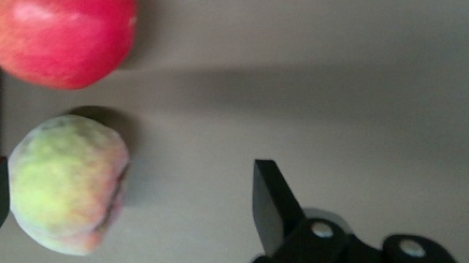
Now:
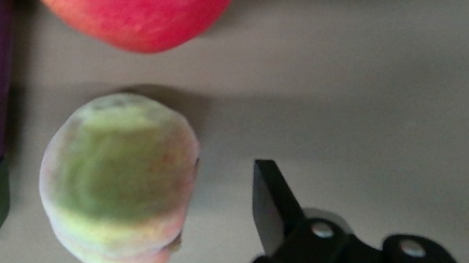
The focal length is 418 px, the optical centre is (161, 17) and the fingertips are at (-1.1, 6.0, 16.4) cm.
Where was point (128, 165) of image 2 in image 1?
[62, 170]
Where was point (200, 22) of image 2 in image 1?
[100, 69]
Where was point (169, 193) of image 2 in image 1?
[93, 190]
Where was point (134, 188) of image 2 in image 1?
[66, 187]
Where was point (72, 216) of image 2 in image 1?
[23, 208]
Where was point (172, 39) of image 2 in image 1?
[84, 80]
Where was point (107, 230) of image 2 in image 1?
[47, 217]
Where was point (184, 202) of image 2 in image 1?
[107, 196]
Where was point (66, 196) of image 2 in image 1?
[19, 194]
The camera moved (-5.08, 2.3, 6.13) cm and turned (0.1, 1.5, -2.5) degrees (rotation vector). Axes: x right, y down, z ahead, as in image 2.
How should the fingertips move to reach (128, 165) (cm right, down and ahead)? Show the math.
Same point in image 1: (62, 170)
Lens distortion: small
Without the rotation = (62, 170) rotated by (-0.1, -1.5, 2.5) degrees = (44, 167)
Disparity in x = 44 - 128 = -84 px
Pixels from centre = 44 - 161 = -117 px
Depth = (focal length * move right - pixels from centre * move ahead) / disparity = (418 * (-5.08) - (-117) * 6.13) / (-84) = (-2123.44 - (-717.21)) / (-84) = -1406.23 / (-84) = 16.7 cm
Right of the camera = (x - centre x) * depth / focal length = (128 - 161) * 16.7 / 418 = -1.3 cm
Down from the camera = (y - centre y) * depth / focal length = (165 - 17) * 16.7 / 418 = 5.9 cm
From the fingertips = (right, down, depth) - fingertips = (-1.3, 5.9, 16.7) - (-1.1, 6.0, 16.4) = (-0.2, -0.1, 0.3) cm
Between the fingers? yes
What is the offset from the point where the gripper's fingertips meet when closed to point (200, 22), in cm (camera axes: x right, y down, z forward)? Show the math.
Same point in image 1: (100, 69)
Lens distortion: small
Without the rotation = (100, 69) rotated by (-0.1, -1.5, 2.5) degrees = (87, 67)
Disparity in x = 87 - 200 = -113 px
Pixels from centre = 87 - 161 = -74 px
Depth = (focal length * move right - pixels from centre * move ahead) / disparity = (418 * (-5.08) - (-74) * 6.13) / (-113) = (-2123.44 - (-453.62)) / (-113) = -1669.82 / (-113) = 14.8 cm
Right of the camera = (x - centre x) * depth / focal length = (200 - 161) * 14.8 / 418 = 1.4 cm
Down from the camera = (y - centre y) * depth / focal length = (22 - 17) * 14.8 / 418 = 0.2 cm
From the fingertips = (right, down, depth) - fingertips = (1.4, 0.2, 14.8) - (-1.1, 6.0, 16.4) = (2.5, -5.8, -1.6) cm
Between the fingers? no
